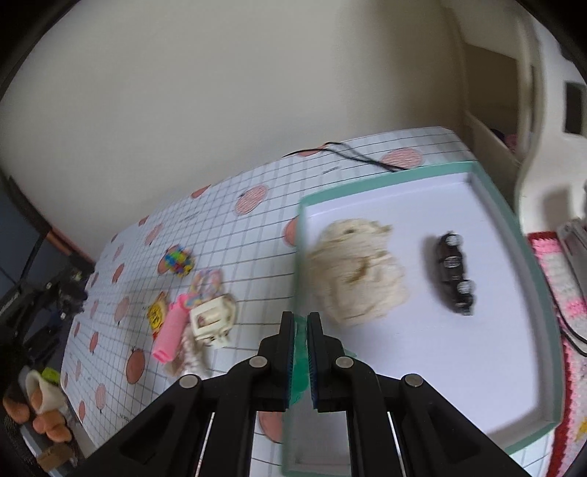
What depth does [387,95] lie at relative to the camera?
335 mm

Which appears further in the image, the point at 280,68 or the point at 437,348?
the point at 280,68

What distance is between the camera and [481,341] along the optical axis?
131 millimetres

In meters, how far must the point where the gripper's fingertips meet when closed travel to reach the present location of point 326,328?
0.081

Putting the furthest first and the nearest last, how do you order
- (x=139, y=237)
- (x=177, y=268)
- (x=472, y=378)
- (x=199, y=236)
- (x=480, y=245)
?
(x=139, y=237), (x=199, y=236), (x=177, y=268), (x=480, y=245), (x=472, y=378)

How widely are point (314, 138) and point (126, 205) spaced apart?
73.8 centimetres

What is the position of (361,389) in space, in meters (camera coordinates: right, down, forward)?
(0.021, 0.042, 0.062)

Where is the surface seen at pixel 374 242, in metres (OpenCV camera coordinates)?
(0.065, -0.013, 0.183)

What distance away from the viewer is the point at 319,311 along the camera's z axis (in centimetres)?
21.3

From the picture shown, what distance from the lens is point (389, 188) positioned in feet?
0.808

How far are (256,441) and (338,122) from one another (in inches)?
21.04

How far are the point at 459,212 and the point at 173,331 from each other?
352 mm

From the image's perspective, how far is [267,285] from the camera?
26.0cm

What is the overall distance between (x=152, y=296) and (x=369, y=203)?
1.288ft

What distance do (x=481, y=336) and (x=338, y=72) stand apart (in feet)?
1.508

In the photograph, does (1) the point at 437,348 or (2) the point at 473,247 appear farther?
(2) the point at 473,247

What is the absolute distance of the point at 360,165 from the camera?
1.042ft

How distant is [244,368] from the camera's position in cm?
7.3

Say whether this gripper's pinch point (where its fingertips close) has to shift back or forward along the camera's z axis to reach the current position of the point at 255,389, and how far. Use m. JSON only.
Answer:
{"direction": "back", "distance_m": 0.061}

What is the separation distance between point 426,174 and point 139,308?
51.6 cm

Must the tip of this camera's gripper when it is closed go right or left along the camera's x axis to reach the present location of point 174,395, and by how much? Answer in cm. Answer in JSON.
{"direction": "left", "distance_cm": 4.2}

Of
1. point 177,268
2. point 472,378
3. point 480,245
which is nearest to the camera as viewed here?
point 472,378

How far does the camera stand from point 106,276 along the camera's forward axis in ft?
1.795

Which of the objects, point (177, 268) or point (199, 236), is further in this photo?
point (199, 236)

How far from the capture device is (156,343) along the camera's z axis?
0.201 meters

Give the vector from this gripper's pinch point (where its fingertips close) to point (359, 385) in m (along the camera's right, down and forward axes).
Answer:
(0.019, 0.006, -0.065)

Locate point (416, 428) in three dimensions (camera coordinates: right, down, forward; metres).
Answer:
(0.034, 0.049, 0.044)
